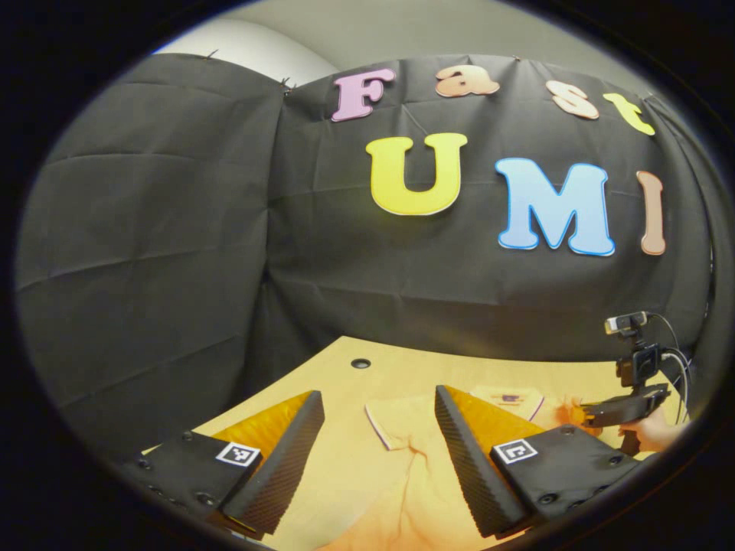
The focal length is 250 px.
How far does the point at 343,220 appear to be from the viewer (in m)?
0.86

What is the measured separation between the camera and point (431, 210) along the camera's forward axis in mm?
727

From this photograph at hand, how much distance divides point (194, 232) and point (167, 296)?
11.26 inches

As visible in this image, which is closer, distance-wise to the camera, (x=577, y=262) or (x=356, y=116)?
(x=577, y=262)

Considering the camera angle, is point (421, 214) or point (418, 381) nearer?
point (418, 381)

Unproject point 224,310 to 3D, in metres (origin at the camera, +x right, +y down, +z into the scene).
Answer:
(-0.583, 0.156, 0.868)

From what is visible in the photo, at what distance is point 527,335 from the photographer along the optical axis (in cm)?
59.0

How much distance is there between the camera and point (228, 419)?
0.37 meters

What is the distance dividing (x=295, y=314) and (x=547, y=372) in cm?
96.7

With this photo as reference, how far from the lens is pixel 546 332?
559 millimetres

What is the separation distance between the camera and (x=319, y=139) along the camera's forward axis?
893 millimetres

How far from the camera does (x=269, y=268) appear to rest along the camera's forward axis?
1048 mm

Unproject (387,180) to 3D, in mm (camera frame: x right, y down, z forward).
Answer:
(64, -373, 784)

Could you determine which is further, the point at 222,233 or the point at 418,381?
the point at 222,233

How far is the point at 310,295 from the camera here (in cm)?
95.1

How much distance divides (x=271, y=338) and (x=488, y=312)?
960 millimetres

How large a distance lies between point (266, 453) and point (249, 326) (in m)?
1.05
